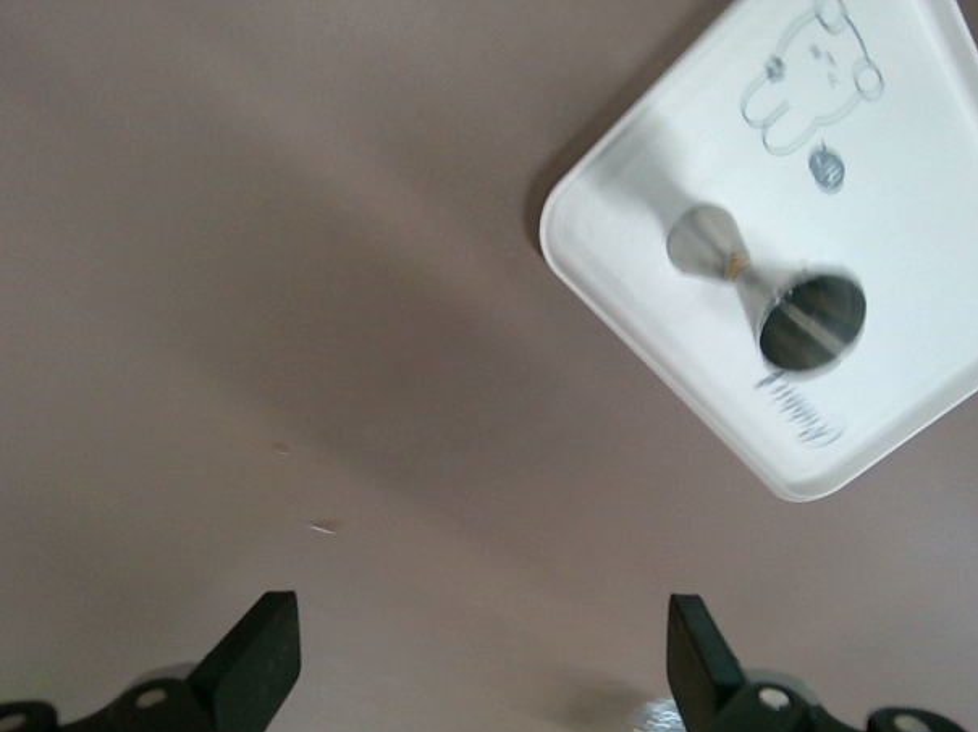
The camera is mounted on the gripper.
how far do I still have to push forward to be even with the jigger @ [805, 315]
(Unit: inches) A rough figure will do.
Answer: 4 inches more.
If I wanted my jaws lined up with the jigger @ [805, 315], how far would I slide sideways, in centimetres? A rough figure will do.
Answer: Estimate: 12 centimetres right.
